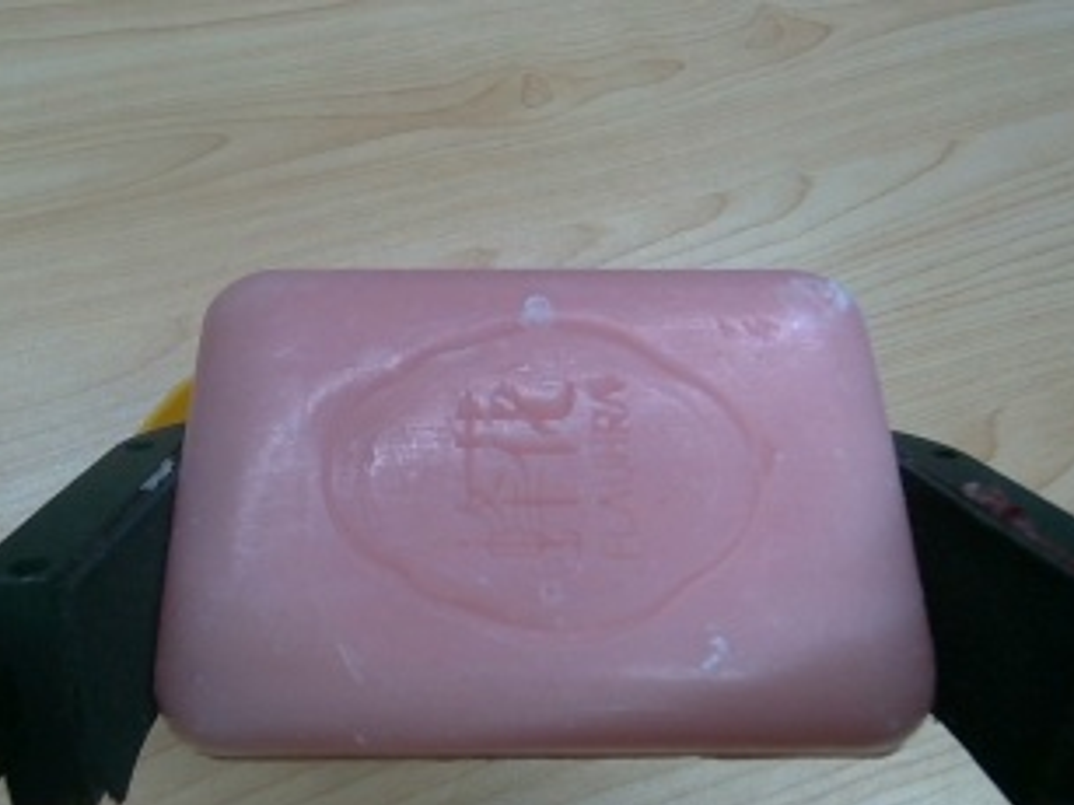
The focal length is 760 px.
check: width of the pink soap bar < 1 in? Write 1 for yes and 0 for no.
0

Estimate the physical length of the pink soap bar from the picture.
about 3.0 in

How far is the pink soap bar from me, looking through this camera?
about 3.0 in

